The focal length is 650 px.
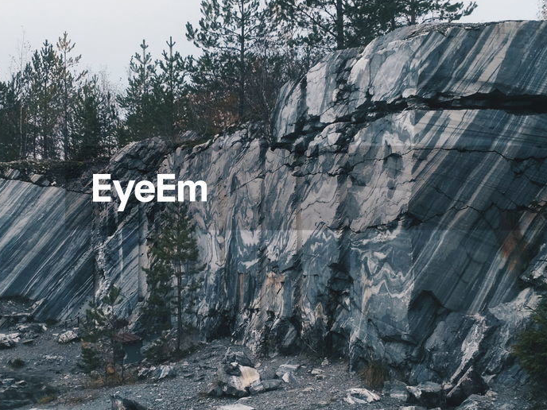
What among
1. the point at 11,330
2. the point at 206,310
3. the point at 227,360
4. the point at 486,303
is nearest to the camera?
the point at 486,303

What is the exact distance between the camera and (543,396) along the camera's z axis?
11521 mm

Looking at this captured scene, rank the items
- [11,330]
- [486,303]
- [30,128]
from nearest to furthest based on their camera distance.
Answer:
[486,303] → [11,330] → [30,128]

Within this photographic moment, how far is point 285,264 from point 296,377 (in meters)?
4.77

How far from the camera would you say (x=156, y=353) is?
68.2ft

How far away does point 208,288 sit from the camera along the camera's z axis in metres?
24.0

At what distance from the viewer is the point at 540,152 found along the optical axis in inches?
627

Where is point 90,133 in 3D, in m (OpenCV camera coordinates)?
(-9.90, -3.84, 34.47)

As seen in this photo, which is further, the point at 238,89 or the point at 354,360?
the point at 238,89

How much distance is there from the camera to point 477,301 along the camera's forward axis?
49.7 feet

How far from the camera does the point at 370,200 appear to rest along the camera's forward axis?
17.3 metres

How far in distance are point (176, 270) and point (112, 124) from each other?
17.6m

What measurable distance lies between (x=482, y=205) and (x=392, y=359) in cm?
416

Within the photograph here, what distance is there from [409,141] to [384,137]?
870 millimetres

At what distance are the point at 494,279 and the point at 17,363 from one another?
16.5m

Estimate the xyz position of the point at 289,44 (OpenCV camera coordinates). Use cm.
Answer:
(69, -708, 2866)

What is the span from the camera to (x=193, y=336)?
23583mm

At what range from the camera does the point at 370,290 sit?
16.7m

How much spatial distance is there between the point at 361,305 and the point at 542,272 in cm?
451

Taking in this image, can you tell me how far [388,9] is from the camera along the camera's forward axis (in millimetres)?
24770

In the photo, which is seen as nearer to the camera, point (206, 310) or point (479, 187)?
point (479, 187)

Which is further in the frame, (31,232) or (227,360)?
(31,232)

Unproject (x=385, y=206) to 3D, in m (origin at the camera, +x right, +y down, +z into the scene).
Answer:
(2.78, 0.02, 16.75)
